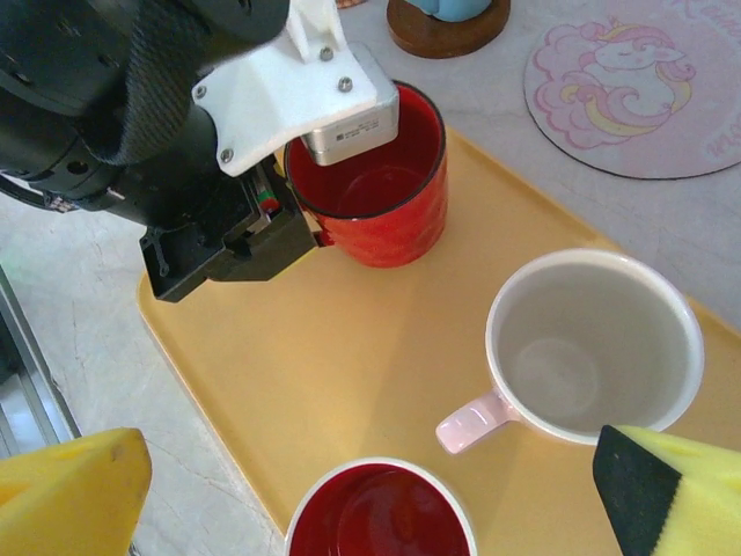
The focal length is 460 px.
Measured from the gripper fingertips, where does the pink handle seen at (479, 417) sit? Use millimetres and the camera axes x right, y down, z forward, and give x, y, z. (48, 24, 102)
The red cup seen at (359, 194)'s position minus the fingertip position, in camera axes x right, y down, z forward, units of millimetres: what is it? (-6, -97, 235)
